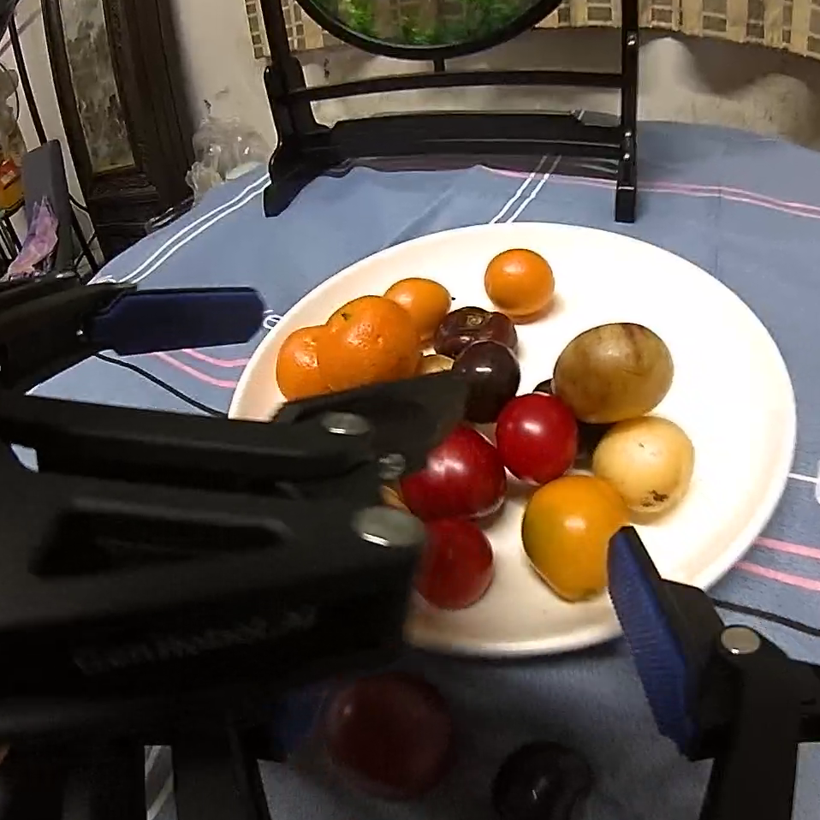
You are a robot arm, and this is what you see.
Q1. Can you tell me whether the white plate or the red tomato at pixel (537, 428) is closer to the camera? Format: JSON
A1. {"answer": "red tomato"}

Q2. Tell me if the red tomato at pixel (537, 428) would slide into a 50 millimetres opening without touching the sides. Format: JSON
A2. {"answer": true}

Q3. How long would a straight line from the large red fruit at pixel (461, 482) to the white plate at pixel (733, 401) be, in millimeters? Format: JSON
A3. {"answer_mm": 131}

